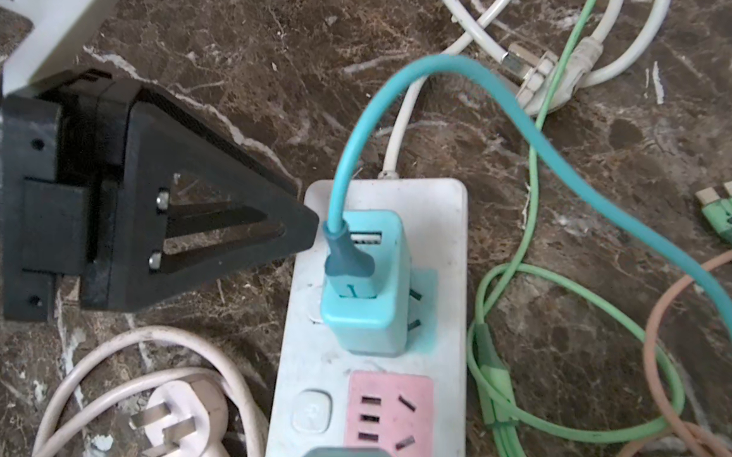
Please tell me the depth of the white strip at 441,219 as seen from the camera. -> 7.6 in
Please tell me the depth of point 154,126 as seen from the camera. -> 5.2 in
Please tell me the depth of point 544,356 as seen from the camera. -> 7.5 in
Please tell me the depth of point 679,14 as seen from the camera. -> 9.8 in
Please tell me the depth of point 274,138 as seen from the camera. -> 10.5 in
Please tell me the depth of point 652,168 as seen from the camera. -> 8.5 in
